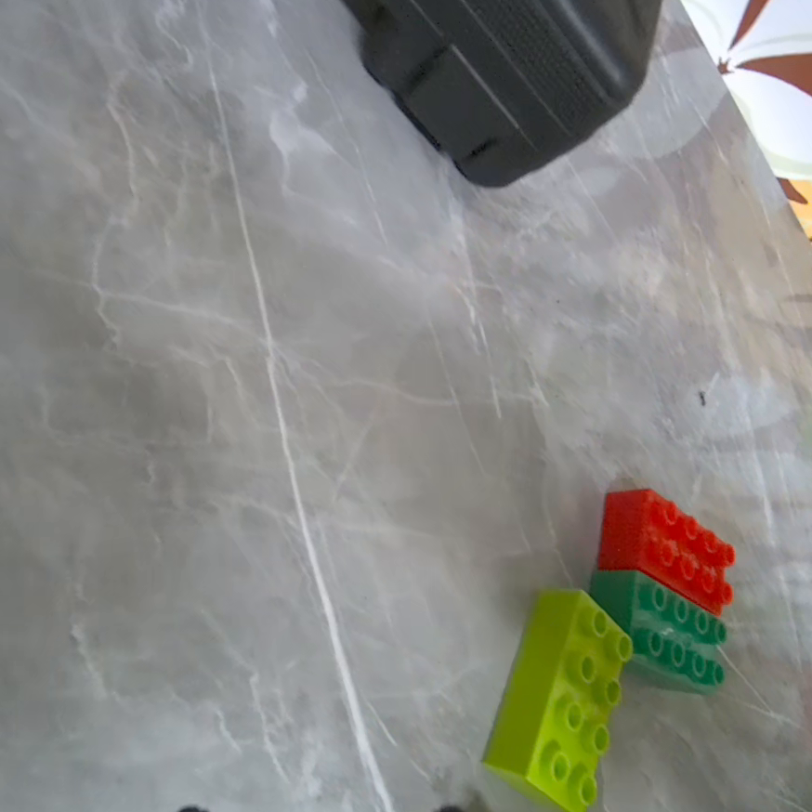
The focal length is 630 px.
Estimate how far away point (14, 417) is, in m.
0.141
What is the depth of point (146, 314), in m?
0.160
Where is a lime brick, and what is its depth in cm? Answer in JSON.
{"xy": [547, 741], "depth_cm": 20.2}
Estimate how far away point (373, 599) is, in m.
0.192
